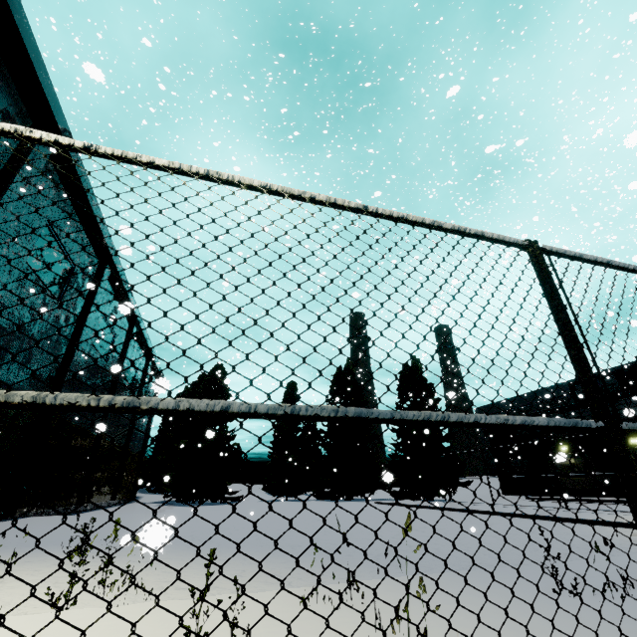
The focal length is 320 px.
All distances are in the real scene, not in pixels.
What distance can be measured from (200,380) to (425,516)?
36.4 metres

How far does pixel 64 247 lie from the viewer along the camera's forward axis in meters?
17.4

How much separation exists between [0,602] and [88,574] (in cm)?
135

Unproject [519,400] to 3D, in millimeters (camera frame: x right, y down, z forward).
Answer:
(43724, 17902, 69438)

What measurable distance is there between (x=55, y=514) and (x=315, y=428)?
5021 cm

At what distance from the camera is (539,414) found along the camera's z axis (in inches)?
1313

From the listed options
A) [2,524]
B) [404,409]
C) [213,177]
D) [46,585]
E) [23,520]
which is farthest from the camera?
[404,409]

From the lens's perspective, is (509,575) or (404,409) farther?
(404,409)

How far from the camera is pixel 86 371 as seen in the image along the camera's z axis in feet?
73.3

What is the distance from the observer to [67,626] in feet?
8.82

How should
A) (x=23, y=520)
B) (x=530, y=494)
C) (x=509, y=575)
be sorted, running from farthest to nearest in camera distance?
(x=530, y=494)
(x=23, y=520)
(x=509, y=575)

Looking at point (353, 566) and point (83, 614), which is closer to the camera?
point (83, 614)

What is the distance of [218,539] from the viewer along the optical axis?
812 centimetres

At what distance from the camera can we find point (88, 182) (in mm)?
16984

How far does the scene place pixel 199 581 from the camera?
4.48 metres

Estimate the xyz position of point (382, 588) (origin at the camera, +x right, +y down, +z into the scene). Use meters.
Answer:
(0.71, 3.01, 3.54)

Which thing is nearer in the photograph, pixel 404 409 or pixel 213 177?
pixel 213 177

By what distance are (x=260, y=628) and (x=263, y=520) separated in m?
11.9

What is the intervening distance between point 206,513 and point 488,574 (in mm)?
16583

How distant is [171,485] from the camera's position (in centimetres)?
3378

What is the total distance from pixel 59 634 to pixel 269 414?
288 cm

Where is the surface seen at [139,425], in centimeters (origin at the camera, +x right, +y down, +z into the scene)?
(-2268, 1358, 4044)

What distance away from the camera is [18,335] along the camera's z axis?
14.6m
